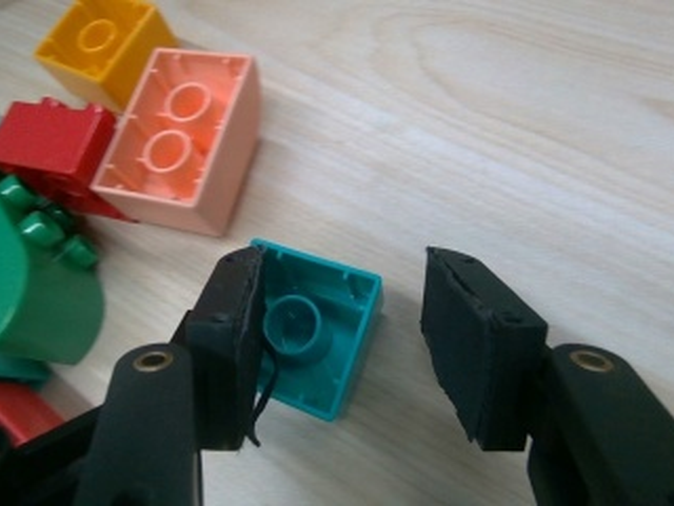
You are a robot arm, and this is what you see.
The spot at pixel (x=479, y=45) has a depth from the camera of 14.5 cm.
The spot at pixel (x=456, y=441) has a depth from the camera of 10.8 cm.
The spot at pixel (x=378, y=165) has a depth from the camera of 13.5 cm.
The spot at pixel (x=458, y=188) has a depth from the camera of 13.0 cm.
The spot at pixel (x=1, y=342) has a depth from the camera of 9.9 cm.
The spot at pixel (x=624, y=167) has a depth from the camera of 12.5 cm.
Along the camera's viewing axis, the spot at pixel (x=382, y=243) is 12.7 cm out.
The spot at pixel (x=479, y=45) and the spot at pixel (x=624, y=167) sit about 5.6 cm from each other.
